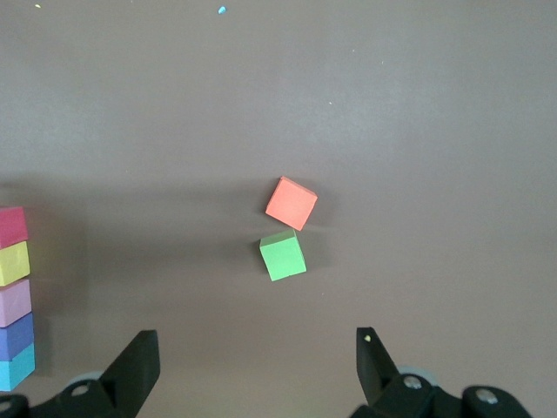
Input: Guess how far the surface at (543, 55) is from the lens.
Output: approx. 0.521 metres
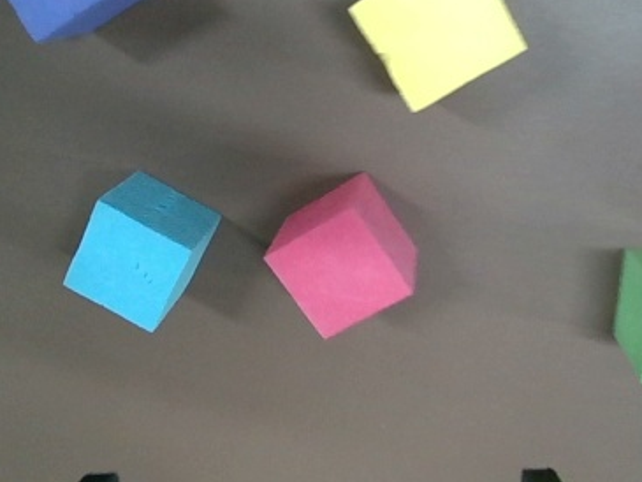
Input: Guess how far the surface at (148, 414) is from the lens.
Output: approx. 0.498 metres
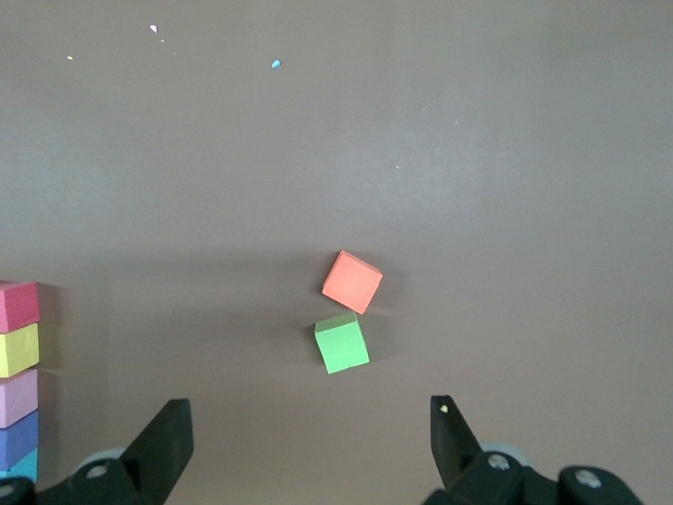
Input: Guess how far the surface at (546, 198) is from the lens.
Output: approx. 0.574 metres
